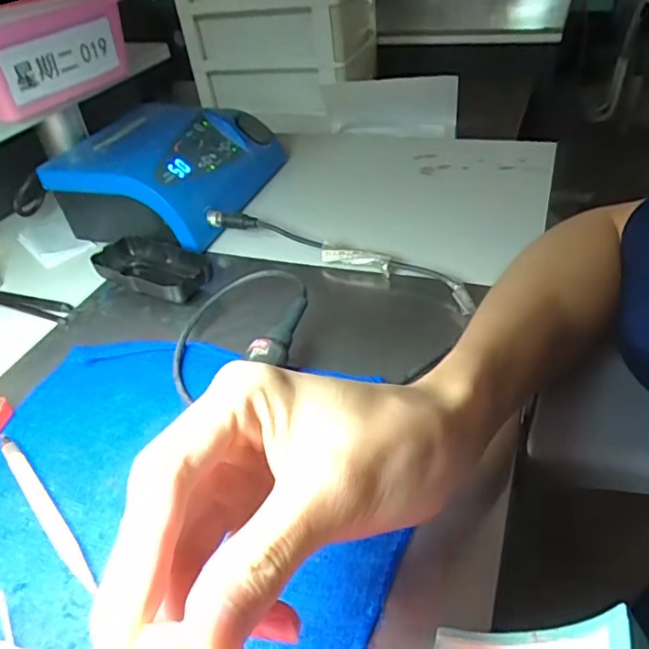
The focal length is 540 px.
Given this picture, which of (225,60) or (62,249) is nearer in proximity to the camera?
(62,249)

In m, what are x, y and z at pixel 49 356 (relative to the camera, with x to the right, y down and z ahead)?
(-0.210, 0.024, 0.408)

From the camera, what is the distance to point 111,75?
0.49 metres

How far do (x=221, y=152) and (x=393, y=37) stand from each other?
0.82 meters

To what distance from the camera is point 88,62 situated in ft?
1.50

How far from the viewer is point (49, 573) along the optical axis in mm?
268

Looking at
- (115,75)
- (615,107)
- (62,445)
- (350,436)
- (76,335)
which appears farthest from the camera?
(615,107)

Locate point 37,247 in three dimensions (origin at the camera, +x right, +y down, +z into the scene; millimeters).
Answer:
(-288, -77, 536)

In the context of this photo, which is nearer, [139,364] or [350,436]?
[350,436]

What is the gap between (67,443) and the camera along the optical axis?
1.099ft

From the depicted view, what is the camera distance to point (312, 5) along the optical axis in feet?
3.31

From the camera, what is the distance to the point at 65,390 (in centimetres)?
37.4

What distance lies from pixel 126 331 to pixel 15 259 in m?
0.18

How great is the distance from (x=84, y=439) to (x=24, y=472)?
0.123 feet

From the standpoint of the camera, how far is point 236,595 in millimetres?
136

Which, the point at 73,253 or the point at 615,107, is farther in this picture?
the point at 615,107

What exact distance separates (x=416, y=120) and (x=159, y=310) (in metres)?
0.52

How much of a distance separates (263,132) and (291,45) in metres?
0.49

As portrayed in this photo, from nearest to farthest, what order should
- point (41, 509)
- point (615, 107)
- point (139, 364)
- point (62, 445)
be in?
1. point (41, 509)
2. point (62, 445)
3. point (139, 364)
4. point (615, 107)

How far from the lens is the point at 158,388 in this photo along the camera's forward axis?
1.192 feet

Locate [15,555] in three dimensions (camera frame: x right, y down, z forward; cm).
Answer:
(-16.1, 12.0, 27.8)

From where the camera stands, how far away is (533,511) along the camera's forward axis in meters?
0.34
